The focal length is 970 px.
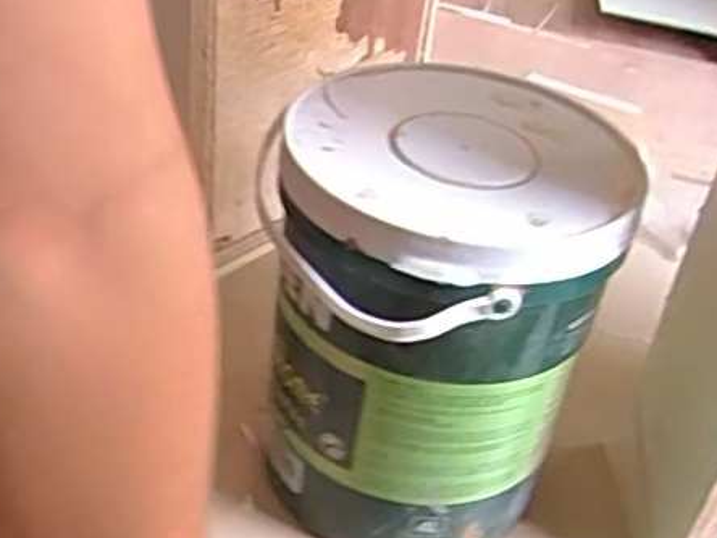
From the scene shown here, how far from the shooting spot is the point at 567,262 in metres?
0.40

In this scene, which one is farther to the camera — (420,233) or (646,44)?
(646,44)

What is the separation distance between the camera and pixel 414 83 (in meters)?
0.51

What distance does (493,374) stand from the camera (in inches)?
17.32

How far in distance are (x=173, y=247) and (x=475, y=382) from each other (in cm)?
22.9

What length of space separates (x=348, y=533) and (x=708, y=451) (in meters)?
0.19

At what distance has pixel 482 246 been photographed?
15.62 inches

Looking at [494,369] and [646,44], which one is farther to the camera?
[646,44]

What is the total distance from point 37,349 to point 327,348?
0.839 ft

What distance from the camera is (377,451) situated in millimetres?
473

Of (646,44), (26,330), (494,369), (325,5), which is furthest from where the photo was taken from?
(646,44)

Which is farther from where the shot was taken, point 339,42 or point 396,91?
point 339,42

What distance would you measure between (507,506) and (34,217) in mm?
370

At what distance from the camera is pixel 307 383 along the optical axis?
47.7cm

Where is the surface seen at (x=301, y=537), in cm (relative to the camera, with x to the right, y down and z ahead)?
(-3.1, 14.6, 51.7)

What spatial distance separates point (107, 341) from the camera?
8.87 inches

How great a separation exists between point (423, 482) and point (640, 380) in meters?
0.18

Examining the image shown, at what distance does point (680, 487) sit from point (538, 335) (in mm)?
133

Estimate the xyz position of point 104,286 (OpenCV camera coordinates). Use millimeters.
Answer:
(-59, 4, 223)

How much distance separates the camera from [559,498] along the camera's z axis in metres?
0.64

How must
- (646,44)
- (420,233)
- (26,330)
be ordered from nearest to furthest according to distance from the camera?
(26,330) → (420,233) → (646,44)

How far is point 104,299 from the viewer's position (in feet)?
0.73

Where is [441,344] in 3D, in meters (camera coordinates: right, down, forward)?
(0.036, 0.034, 0.425)
